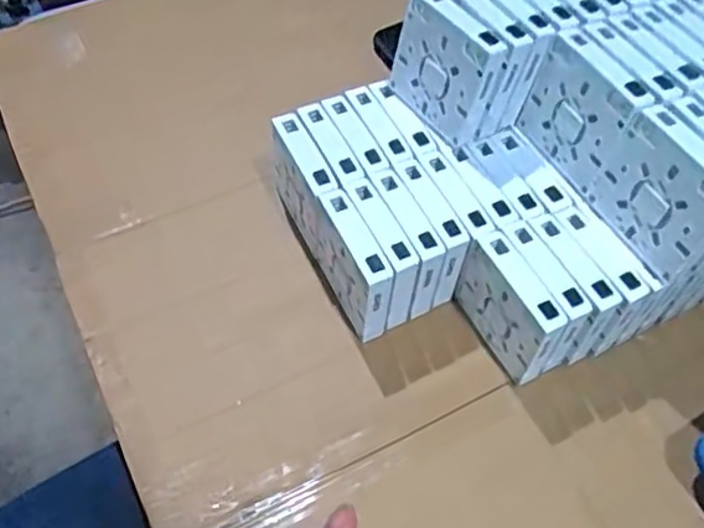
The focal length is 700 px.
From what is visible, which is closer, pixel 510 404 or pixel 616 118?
pixel 616 118

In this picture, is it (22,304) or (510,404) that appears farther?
(22,304)

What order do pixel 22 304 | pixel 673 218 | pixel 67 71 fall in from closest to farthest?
1. pixel 673 218
2. pixel 67 71
3. pixel 22 304

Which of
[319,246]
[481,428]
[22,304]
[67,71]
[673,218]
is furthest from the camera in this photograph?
[22,304]

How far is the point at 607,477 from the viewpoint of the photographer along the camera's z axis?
512mm

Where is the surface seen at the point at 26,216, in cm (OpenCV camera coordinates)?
(-71.1, -10.4, 153.5)

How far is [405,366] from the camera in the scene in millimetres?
537

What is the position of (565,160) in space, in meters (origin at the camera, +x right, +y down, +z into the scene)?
(0.162, -0.078, 0.531)

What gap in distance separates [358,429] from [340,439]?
15 mm

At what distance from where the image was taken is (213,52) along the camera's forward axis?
67.9 cm

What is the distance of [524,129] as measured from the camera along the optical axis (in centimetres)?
56.4

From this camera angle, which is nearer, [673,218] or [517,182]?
[673,218]

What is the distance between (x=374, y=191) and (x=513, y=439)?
20.9cm

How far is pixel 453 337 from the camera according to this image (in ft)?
1.815

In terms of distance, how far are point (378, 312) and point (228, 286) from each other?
14.2cm

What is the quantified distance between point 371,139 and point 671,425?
312mm

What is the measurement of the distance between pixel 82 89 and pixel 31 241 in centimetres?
92.5

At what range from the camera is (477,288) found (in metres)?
0.536

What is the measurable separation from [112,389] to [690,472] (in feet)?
1.396

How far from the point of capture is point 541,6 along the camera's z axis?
0.514 metres

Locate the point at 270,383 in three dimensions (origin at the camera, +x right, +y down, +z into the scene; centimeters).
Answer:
(-6.2, 9.1, 53.5)

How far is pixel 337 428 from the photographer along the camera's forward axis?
507 millimetres

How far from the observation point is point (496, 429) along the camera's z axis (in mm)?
514
